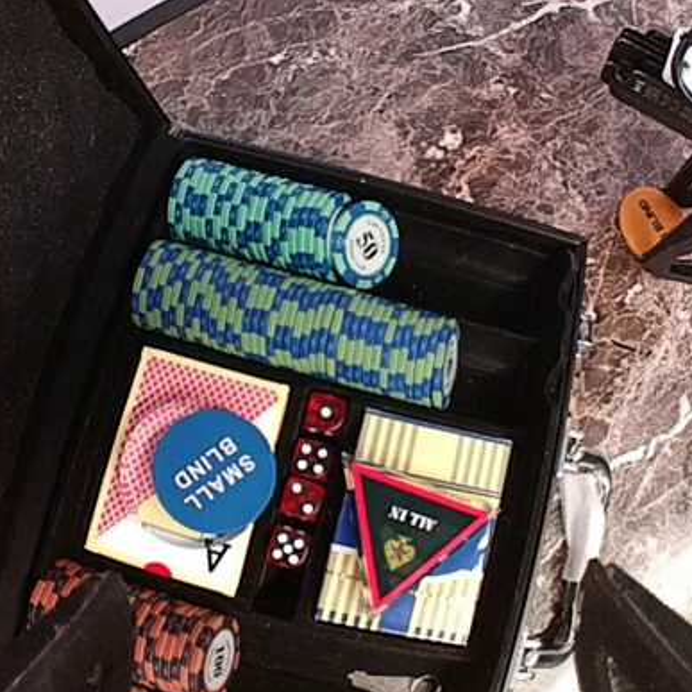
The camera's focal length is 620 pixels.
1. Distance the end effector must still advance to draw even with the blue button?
11.5 centimetres
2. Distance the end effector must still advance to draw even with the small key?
7.3 centimetres
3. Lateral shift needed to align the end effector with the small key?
2.5 centimetres to the right
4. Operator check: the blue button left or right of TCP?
left
